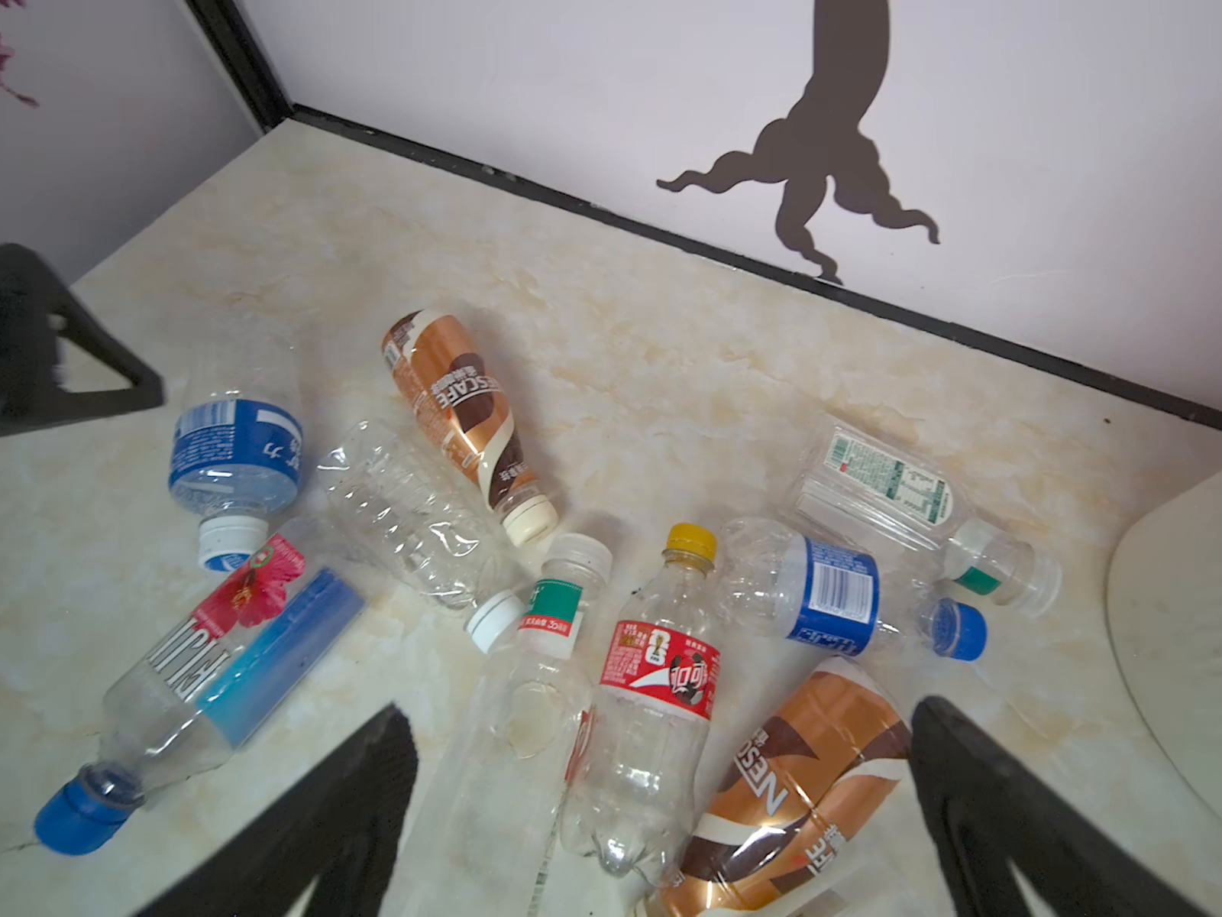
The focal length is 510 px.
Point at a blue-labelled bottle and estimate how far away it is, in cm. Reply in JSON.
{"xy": [200, 692], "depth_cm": 25.1}
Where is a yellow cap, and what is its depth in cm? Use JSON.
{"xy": [689, 536], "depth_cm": 30.5}
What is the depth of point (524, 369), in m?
0.411
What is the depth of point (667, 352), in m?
0.425
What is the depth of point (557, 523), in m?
0.350
